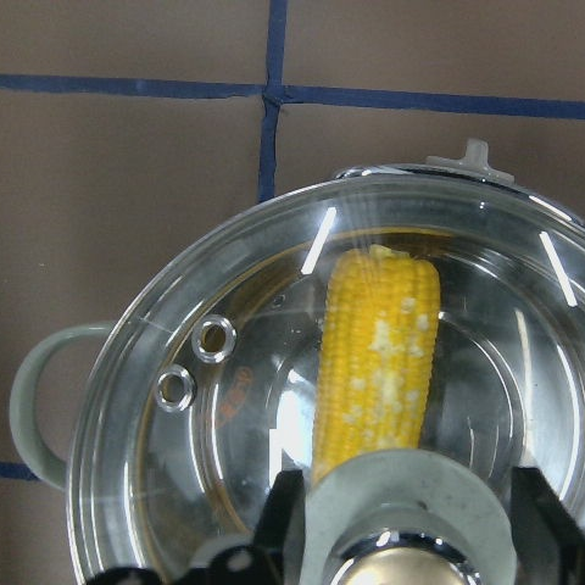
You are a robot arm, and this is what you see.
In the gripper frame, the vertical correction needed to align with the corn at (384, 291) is 4.9 centimeters up.
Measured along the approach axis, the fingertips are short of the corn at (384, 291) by 8.1 centimeters.
